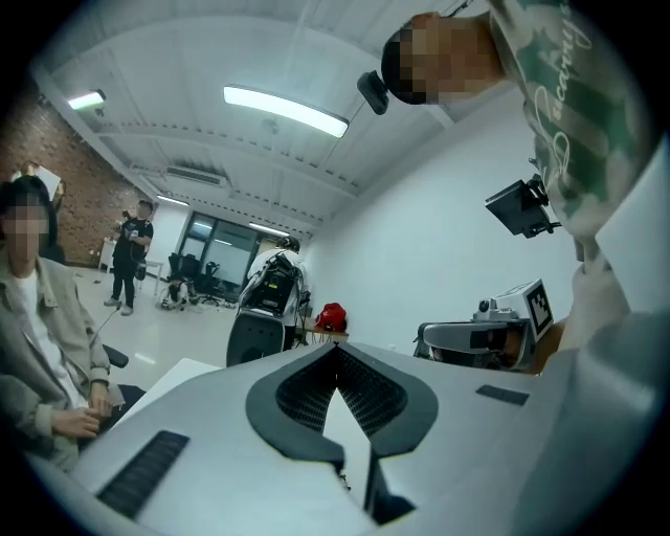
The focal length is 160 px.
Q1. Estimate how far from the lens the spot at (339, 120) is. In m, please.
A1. Approx. 1.009 m

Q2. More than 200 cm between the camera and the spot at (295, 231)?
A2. Yes

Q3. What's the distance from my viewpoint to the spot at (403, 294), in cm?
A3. Approx. 114.0 cm

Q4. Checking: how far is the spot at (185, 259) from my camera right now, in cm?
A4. Approx. 277.1 cm

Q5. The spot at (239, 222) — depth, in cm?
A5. Approx. 349.5 cm

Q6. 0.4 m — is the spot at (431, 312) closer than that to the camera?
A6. No

